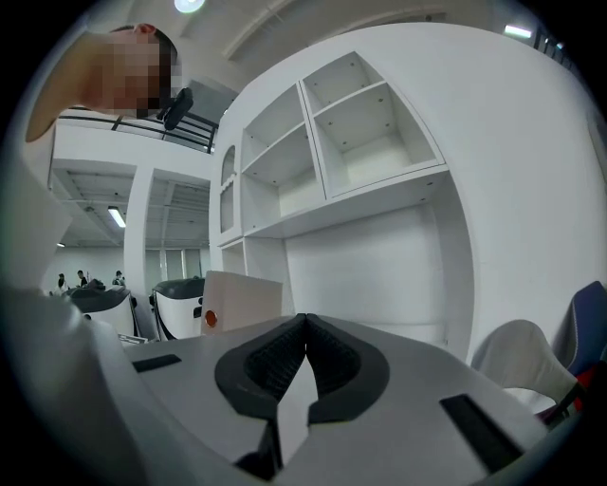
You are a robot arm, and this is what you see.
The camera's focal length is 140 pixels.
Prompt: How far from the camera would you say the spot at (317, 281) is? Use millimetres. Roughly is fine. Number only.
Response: 660

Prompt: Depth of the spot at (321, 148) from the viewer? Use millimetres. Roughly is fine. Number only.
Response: 374

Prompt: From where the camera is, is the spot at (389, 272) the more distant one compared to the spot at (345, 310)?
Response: No.

